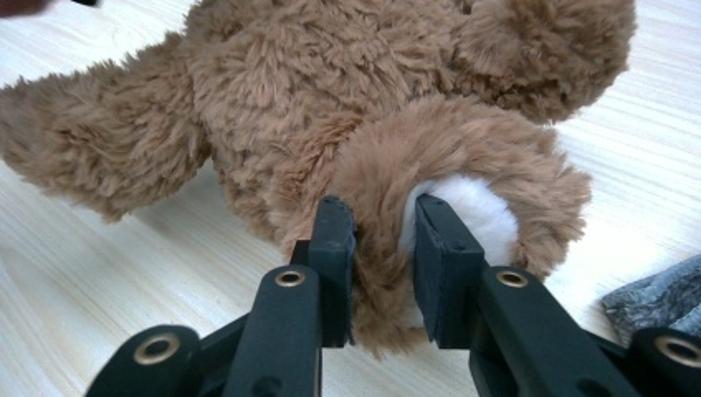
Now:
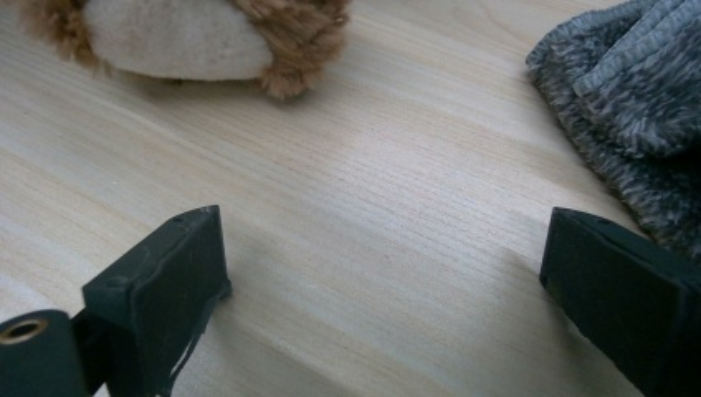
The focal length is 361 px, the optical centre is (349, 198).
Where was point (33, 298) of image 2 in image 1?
out of view
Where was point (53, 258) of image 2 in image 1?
out of view
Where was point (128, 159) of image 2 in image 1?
hidden
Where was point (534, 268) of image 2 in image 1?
out of view
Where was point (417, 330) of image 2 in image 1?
out of view
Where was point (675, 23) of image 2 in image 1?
out of view
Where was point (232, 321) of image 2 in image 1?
out of view
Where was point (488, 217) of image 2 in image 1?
out of view
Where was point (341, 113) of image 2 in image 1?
hidden
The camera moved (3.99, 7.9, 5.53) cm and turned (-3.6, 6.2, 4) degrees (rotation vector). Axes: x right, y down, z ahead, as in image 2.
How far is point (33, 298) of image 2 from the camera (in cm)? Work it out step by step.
In image 1: out of view, so can't triangulate
Depth by eye: about 9.9 cm
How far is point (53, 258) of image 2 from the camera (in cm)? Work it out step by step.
In image 1: out of view, so can't triangulate
Depth by eye: about 10.4 cm
